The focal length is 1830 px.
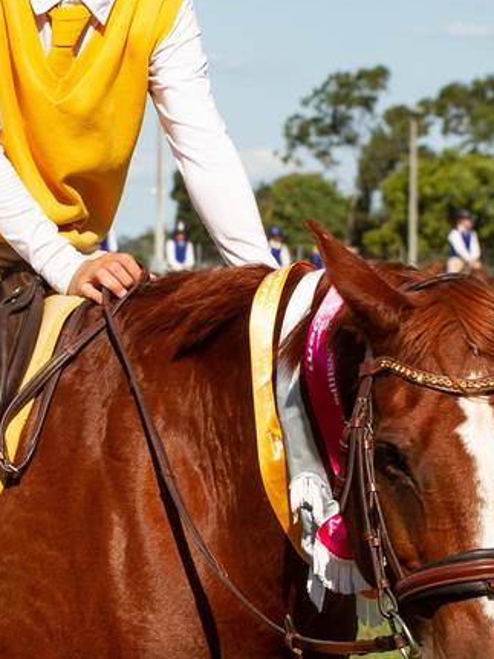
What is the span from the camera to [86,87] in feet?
14.2

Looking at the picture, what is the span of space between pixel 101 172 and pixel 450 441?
144cm

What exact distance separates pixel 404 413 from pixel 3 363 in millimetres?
1114

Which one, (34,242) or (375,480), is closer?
(375,480)

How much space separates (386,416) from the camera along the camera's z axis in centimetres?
350

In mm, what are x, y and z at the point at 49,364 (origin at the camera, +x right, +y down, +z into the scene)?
(-450, 80, 4169)

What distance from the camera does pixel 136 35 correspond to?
443cm

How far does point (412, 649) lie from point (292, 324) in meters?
0.77

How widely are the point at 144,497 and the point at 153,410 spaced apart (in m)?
0.22

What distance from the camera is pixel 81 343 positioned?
13.8ft

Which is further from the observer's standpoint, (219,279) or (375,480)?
(219,279)

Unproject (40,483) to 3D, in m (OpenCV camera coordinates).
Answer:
(-0.46, 0.34, 4.05)

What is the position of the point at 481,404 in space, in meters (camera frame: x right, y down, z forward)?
(0.43, 0.14, 3.41)

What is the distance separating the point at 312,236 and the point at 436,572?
710 mm

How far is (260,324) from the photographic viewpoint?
13.1 feet

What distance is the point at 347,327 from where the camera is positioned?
3.67m

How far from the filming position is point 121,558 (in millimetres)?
3920

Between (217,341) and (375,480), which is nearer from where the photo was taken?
(375,480)

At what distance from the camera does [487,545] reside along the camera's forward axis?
3.36m

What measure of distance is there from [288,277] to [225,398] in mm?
301

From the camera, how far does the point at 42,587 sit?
3.94 meters
